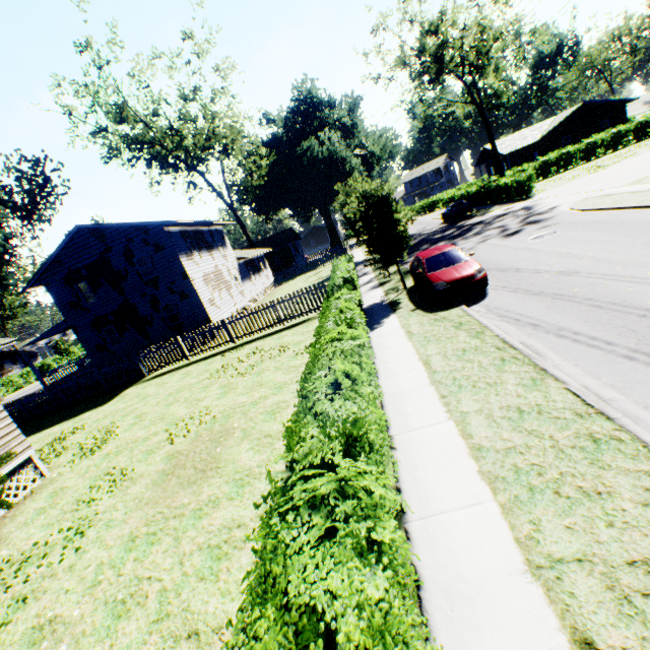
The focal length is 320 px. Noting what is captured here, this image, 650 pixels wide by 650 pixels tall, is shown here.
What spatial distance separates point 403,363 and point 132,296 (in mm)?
21399

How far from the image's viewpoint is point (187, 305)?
74.7ft

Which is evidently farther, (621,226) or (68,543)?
(621,226)

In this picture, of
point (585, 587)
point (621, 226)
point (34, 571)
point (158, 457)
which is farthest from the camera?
point (621, 226)

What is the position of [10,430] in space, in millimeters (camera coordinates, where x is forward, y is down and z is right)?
(10352, 3348, -10012)

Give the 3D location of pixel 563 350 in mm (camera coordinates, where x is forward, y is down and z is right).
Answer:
(6543, 521, 4795)

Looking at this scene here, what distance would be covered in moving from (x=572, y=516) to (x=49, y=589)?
27.5 ft

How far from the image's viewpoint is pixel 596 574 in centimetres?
303

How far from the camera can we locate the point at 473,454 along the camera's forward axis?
191 inches

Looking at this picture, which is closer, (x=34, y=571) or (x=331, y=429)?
(x=331, y=429)

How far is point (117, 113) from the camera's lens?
107 feet

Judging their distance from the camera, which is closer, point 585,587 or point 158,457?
point 585,587

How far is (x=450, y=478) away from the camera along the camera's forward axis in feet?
15.1

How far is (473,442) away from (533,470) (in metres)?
0.93

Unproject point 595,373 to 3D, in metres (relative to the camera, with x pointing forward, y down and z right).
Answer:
(5.62, 0.83, 4.68)

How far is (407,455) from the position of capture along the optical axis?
5.36m

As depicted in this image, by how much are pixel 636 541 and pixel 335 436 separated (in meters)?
3.05

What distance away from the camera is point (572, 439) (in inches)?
175

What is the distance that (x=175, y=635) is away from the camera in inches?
163

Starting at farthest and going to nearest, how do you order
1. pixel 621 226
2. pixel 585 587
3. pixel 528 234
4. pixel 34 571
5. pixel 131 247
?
pixel 131 247
pixel 528 234
pixel 621 226
pixel 34 571
pixel 585 587

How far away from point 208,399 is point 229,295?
54.4 feet

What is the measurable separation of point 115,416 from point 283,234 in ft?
132

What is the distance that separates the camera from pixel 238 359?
613 inches
